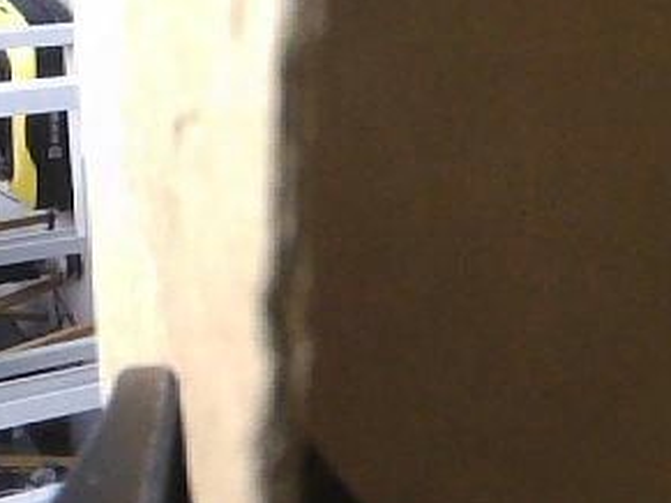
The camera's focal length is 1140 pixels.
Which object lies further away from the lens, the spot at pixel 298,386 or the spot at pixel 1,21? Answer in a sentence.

Comparing how far the spot at pixel 298,386 and the spot at pixel 1,21 are from the camera, the farther is the spot at pixel 1,21.

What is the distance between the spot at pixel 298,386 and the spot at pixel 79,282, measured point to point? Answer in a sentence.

Measured in 3D, the distance from the spot at pixel 298,386 to the spot at pixel 79,282 is 3447 millimeters.

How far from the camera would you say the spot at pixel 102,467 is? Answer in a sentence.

The distance from the camera to the spot at pixel 102,467 is 93 millimeters.

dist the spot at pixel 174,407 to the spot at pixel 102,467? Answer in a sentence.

The actual distance between the spot at pixel 174,407 and the spot at pixel 102,467 is close to 13 millimeters.

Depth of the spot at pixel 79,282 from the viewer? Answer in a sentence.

The spot at pixel 79,282 has a depth from the camera of 3450 millimeters.

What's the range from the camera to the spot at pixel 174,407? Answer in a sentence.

The camera sees the spot at pixel 174,407 at a depth of 105 millimeters.

